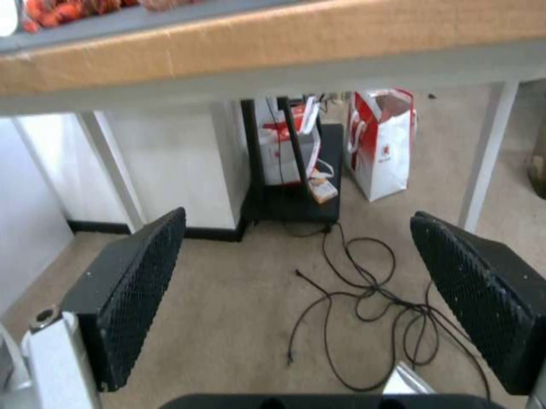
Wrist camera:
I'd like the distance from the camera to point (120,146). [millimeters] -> 1087 millimeters.
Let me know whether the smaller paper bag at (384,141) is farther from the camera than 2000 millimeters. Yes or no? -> No.
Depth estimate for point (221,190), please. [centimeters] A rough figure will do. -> 107 centimeters.
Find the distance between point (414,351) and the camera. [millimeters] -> 773 millimeters.
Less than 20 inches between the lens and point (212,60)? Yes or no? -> Yes.
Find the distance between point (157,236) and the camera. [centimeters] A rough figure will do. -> 10 centimeters.
